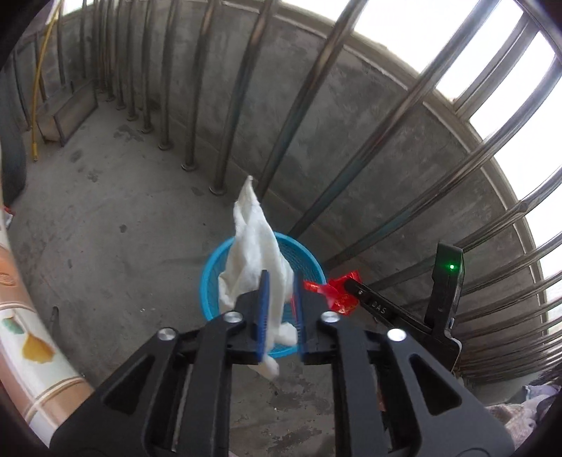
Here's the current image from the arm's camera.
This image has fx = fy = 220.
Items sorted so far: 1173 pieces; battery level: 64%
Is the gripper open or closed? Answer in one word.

Open

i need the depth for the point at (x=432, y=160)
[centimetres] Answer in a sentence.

The camera is 39.9 cm from the point at (x=432, y=160).

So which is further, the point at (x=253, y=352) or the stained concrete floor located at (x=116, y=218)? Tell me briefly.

Farther: the stained concrete floor located at (x=116, y=218)

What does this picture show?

It shows a black gripper above a blue basin and some cloth on a grey floor, beside a wall lined with metal bars.

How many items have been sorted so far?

1173 pieces

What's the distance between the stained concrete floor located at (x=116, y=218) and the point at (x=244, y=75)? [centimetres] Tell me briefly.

About 56.9 cm apart.

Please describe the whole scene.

A black gripper reaches over a grey, stained floor towards a round blue basin, with white and red cloth in view around it. A row of metal bars runs along a grey wall, and bright light comes in from the upper right. Patterned material is visible at the left edge.

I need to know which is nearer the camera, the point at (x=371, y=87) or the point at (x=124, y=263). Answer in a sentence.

The point at (x=371, y=87) is closer.

